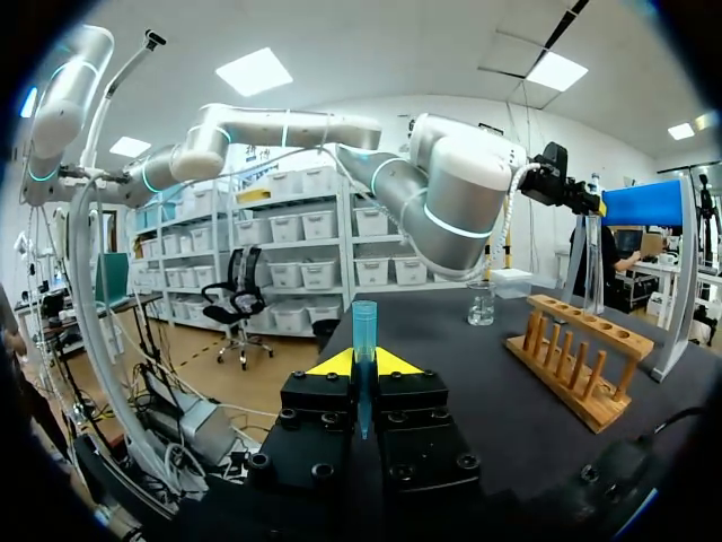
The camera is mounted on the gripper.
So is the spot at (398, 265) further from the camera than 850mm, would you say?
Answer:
yes
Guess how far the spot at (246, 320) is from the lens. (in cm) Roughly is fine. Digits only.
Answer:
220
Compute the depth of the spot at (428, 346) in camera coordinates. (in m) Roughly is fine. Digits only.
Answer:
0.39
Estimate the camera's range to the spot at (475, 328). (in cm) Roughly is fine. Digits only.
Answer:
43
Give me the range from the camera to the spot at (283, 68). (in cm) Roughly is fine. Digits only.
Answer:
155
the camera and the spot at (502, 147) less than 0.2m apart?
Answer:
no
